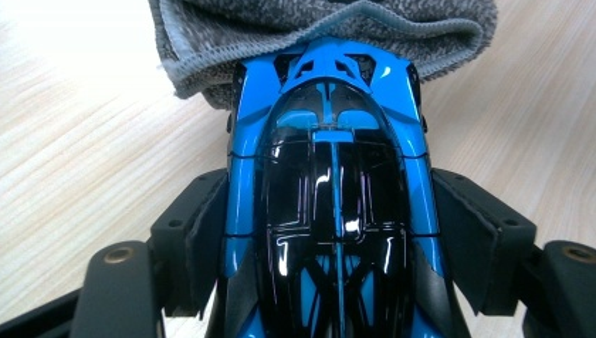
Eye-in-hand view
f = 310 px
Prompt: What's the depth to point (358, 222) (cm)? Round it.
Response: 8 cm

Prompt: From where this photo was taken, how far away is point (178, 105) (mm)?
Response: 219 mm

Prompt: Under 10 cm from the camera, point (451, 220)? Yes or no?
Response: yes

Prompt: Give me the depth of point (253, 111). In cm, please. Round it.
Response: 9 cm

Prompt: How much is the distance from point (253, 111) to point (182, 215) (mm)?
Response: 40 mm

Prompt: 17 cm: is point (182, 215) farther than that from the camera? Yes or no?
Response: no

